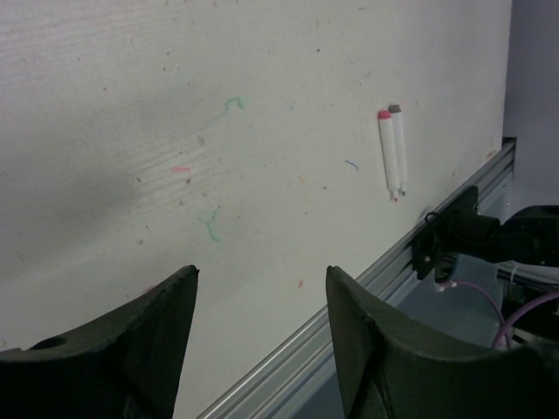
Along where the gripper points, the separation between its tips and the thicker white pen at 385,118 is 23.1 centimeters.
